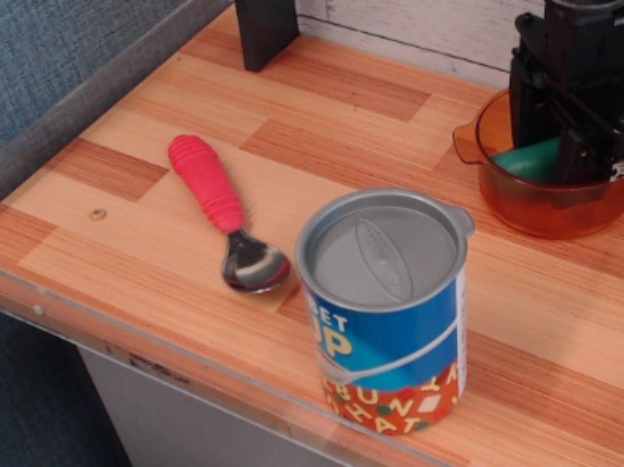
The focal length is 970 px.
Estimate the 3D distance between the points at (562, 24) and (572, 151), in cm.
5.7
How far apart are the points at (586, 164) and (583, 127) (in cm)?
1.7
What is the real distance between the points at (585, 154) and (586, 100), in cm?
2.5
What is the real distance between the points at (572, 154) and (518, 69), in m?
0.061
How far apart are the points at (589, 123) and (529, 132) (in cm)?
6.5
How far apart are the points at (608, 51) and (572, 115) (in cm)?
3.6
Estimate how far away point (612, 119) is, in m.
0.422
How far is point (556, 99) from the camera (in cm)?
46.5
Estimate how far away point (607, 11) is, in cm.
41.0
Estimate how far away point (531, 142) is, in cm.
50.5
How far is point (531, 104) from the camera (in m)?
0.487
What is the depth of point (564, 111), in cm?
46.1
